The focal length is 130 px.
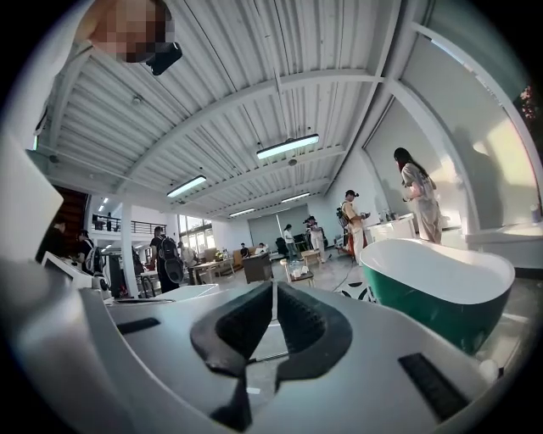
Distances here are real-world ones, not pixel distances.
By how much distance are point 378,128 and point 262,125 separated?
2262mm

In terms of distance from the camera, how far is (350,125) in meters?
2.177

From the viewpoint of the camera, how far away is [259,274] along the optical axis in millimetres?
2760

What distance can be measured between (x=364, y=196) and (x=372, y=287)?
9.436 feet

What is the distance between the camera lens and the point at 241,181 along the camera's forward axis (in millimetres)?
3273

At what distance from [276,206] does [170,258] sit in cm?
382.6

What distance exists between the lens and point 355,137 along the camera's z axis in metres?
2.447

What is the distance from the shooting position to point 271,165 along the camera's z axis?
10.294ft

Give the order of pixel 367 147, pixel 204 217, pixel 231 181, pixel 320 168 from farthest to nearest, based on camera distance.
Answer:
pixel 204 217
pixel 320 168
pixel 231 181
pixel 367 147

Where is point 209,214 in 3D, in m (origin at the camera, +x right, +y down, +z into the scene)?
(-2.428, -0.095, 4.616)

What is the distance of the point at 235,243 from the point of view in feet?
15.548

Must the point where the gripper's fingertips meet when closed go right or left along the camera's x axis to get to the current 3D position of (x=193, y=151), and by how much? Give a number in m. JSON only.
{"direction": "left", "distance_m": 1.508}

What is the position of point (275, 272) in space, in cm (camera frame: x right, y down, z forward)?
(6.6, 177.6, 391.9)

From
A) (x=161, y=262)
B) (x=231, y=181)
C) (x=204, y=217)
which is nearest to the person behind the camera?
(x=161, y=262)

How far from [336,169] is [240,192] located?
132.50 inches

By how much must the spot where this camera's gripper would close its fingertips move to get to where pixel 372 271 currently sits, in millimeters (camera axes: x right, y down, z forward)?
(789, 378, 714)

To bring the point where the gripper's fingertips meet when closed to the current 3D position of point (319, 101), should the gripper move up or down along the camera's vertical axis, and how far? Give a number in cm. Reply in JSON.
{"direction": "up", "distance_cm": 199.0}

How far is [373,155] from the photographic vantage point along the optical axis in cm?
225.9

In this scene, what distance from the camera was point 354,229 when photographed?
2.517 meters

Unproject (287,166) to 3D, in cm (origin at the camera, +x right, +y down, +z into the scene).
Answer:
(35.0, -127.8, 307.5)

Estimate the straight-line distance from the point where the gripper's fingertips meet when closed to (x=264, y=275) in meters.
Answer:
2.945

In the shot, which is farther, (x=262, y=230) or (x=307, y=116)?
(x=262, y=230)

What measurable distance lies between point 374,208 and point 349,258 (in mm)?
1532

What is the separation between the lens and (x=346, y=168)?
3.435 m

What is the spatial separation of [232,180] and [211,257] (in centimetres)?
291.0

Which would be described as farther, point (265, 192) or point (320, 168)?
point (265, 192)

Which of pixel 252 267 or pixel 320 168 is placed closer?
pixel 252 267
